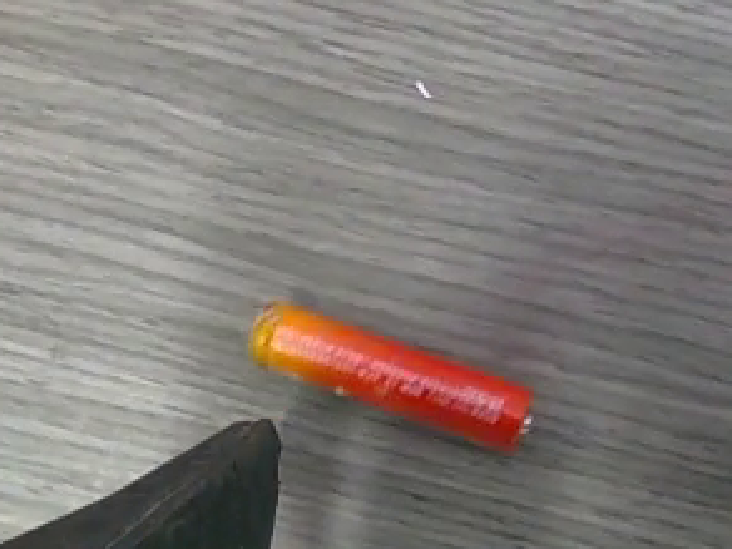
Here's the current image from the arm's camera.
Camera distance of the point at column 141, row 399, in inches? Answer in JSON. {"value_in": 6.4}
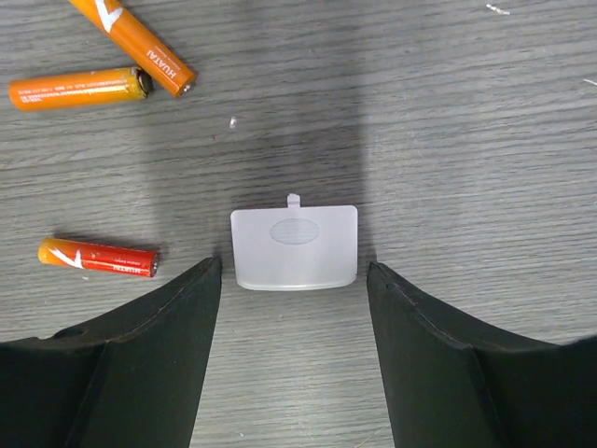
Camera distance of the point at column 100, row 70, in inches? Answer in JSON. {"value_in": 4.8}
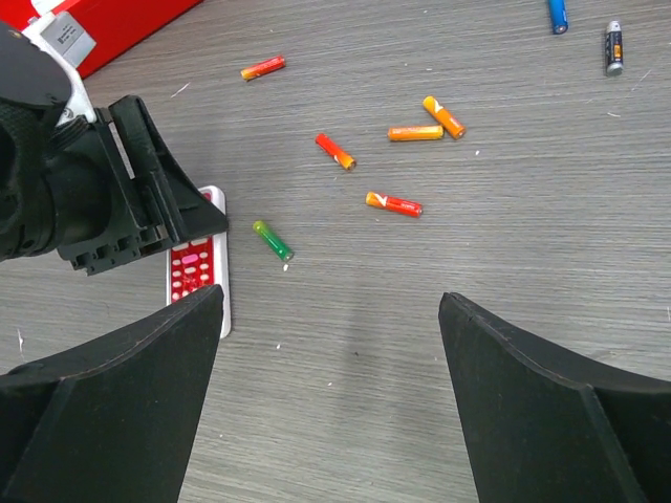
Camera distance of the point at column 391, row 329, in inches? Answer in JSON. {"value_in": 11.4}
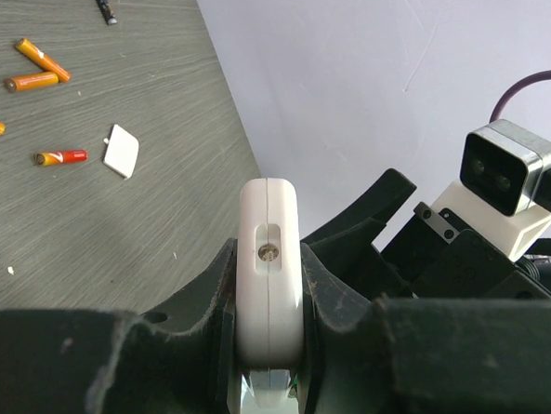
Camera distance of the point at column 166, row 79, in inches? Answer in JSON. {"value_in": 19.0}
